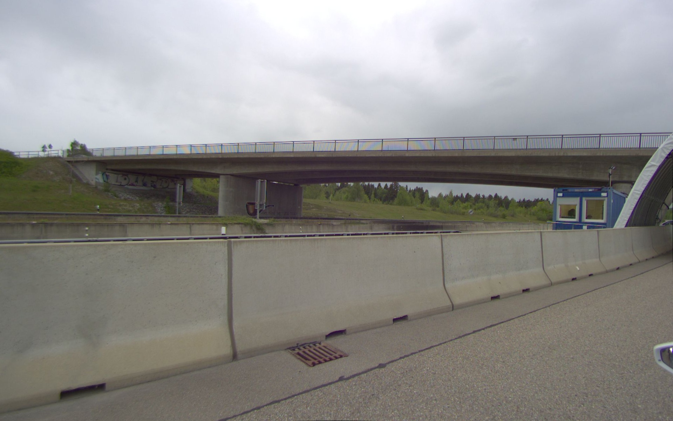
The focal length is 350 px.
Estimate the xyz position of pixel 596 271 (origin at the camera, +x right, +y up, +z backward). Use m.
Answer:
(6.88, -1.50, -9.22)

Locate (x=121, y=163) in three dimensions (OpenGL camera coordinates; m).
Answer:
(-32.85, 7.15, -51.97)

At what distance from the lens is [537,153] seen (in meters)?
28.5

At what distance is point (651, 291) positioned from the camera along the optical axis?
6899 millimetres

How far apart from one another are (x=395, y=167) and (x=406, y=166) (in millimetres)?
1096

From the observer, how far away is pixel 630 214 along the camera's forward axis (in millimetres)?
14948

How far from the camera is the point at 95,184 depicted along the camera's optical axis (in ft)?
172

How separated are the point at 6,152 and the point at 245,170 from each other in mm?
36470

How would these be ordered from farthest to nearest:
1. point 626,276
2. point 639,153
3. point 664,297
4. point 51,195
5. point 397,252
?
point 51,195 > point 639,153 > point 626,276 > point 664,297 > point 397,252

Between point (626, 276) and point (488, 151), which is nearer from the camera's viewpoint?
point (626, 276)

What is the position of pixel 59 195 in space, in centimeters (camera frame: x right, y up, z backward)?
(-3112, 185, -3833)

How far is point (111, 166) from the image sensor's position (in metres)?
52.9

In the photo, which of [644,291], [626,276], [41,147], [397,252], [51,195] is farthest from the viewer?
[41,147]

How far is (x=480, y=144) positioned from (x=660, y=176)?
14.9m

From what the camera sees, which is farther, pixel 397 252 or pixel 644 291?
pixel 644 291

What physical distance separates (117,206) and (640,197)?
48.0 m

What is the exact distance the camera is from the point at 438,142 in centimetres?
3166

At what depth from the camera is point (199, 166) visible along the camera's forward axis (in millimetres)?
45444

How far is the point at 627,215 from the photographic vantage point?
1332cm

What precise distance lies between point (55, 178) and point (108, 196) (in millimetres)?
8117

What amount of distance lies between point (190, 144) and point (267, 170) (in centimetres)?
1094

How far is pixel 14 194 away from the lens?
34.2 m

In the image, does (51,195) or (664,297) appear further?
(51,195)
